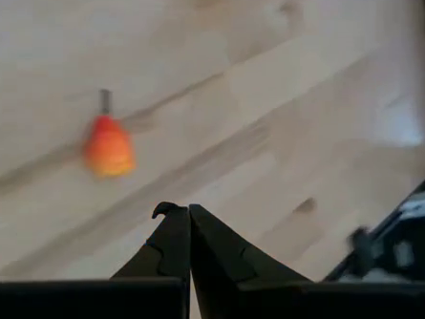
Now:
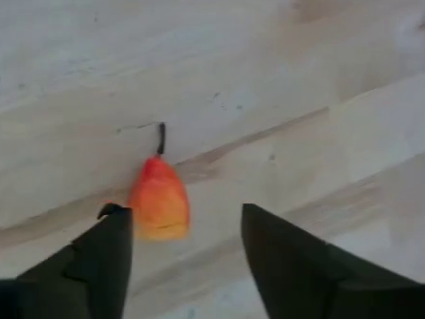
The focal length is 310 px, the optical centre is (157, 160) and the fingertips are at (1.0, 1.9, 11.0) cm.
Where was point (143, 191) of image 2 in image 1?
[96, 141]
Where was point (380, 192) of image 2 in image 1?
[268, 130]
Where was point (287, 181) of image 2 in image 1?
[203, 127]
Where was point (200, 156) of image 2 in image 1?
[138, 111]
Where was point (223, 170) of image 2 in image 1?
[156, 122]
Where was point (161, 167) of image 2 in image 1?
[110, 122]
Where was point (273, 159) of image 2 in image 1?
[192, 111]
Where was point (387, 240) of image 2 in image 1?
[273, 167]
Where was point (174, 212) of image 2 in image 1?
[122, 155]
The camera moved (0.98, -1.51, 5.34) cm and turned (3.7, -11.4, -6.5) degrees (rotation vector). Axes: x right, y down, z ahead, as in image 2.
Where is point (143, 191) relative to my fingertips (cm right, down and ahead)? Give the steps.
In image 1: (96, 141)
Lens distortion: small
With the camera's turn undone = (96, 141) rotated by (-3.7, 11.4, 6.5) degrees = (160, 158)
Shift in y = 158 - 191 = -33 px
Pixels from centre = 158 - 160 = -2 px
Depth = (focal length * move down - pixels from centre * move ahead) / shift = (310 * (-1.51) - (-2) * 5.34) / (-33) = (-468.1 - (-10.68)) / (-33) = -457.42 / (-33) = 13.9 cm
Right of the camera = (x - centre x) * depth / focal length = (143 - 157) * 13.9 / 310 = -0.6 cm
Down from the camera = (y - centre y) * depth / focal length = (191 - 160) * 13.9 / 310 = 1.4 cm
From the fingertips = (right, down, depth) - fingertips = (-0.6, 1.4, 13.9) - (1.0, 1.9, 11.0) = (-1.6, -0.5, 2.9) cm
Is that point where the fingertips would close? no
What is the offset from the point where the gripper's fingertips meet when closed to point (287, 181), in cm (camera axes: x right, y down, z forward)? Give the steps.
In image 1: (203, 127)
Lens distortion: small
With the camera's turn undone = (203, 127) rotated by (-3.7, 11.4, 6.5) degrees = (271, 155)
Shift in y = 155 - 181 = -26 px
Pixels from centre = 155 - 160 = -5 px
Depth = (focal length * move down - pixels from centre * move ahead) / shift = (310 * (-1.51) - (-5) * 5.34) / (-26) = (-468.1 - (-26.7)) / (-26) = -441.4 / (-26) = 17.0 cm
Right of the camera = (x - centre x) * depth / focal length = (287 - 157) * 17.0 / 310 = 7.1 cm
Down from the camera = (y - centre y) * depth / focal length = (181 - 160) * 17.0 / 310 = 1.2 cm
From the fingertips = (right, down, depth) - fingertips = (7.1, 1.2, 17.0) - (1.0, 1.9, 11.0) = (6.1, -0.7, 6.0) cm
Is that point where the fingertips would close? no
